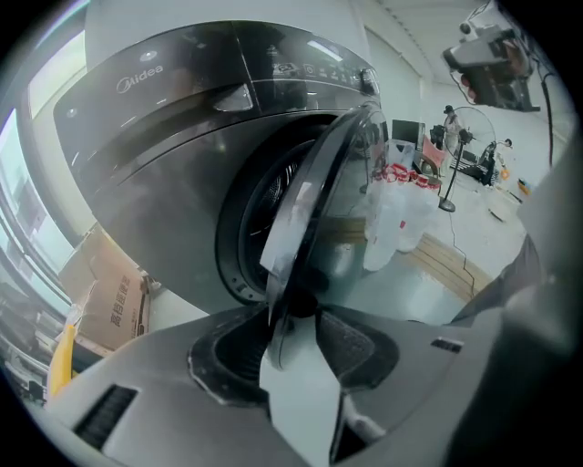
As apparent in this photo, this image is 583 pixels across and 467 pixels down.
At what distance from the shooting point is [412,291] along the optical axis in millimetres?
593

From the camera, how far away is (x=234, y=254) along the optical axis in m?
0.214

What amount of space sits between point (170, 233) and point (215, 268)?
0.085 m

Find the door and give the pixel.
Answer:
[315,200]

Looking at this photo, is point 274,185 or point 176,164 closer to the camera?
point 176,164

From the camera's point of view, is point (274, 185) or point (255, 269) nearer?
point (274, 185)

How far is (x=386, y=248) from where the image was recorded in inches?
25.13

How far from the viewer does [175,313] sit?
706 millimetres

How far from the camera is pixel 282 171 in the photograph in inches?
7.80

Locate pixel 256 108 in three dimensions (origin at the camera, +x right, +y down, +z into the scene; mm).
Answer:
(-37, -141, 119)

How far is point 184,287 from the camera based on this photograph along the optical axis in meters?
0.171

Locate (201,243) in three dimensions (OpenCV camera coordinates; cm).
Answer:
(-11.5, 1.2, 16.1)

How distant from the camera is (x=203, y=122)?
0.319 ft

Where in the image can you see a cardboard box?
(105, 306)

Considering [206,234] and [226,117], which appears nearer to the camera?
[226,117]

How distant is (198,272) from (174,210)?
0.098 metres

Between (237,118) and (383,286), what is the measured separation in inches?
34.41

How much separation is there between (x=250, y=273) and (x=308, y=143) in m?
0.251

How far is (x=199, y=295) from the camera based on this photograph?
0.637 ft
